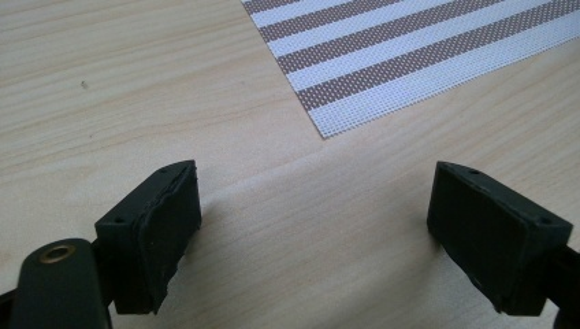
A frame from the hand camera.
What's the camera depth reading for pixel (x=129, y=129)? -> 12.1cm
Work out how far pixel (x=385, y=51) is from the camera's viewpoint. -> 14.1cm
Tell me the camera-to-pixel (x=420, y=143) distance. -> 11.8cm
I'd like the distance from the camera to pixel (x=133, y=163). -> 11.4cm
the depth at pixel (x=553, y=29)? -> 14.9cm
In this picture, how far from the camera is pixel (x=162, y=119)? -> 12.3cm
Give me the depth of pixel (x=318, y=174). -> 11.2cm
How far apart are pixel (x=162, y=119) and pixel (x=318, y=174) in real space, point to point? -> 6.9cm
